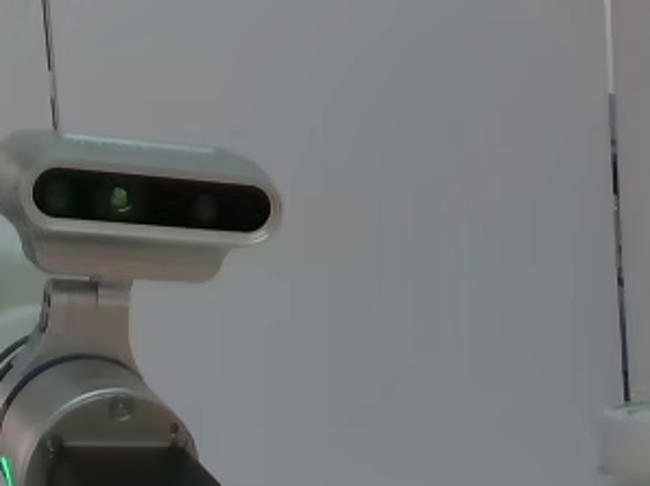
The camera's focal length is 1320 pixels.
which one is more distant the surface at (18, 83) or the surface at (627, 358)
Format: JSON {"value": "surface at (627, 358)"}
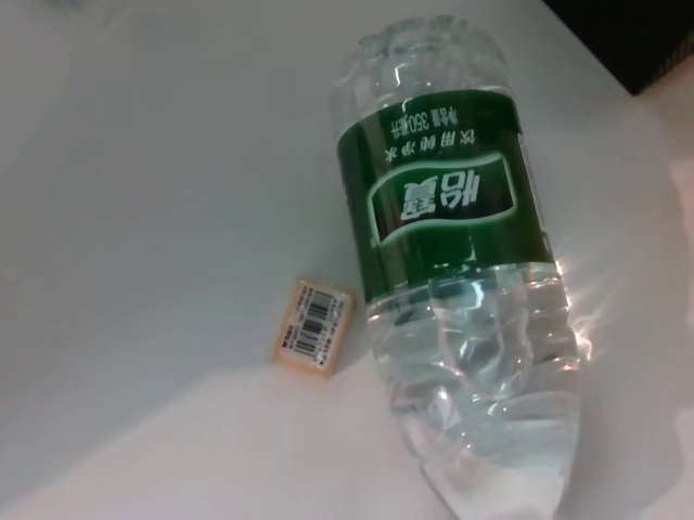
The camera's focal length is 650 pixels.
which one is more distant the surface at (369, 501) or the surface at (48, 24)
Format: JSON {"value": "surface at (48, 24)"}
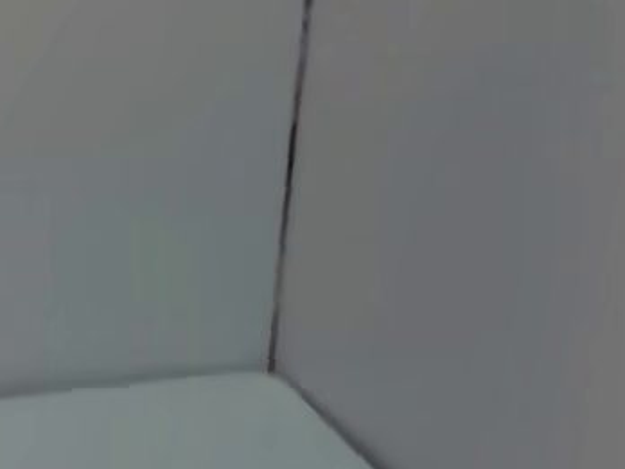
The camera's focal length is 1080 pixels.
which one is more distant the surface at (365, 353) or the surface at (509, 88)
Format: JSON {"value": "surface at (365, 353)"}
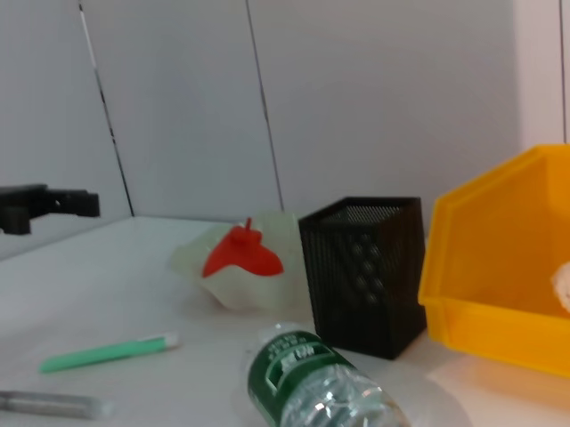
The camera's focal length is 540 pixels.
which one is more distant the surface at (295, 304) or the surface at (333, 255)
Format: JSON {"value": "surface at (295, 304)"}
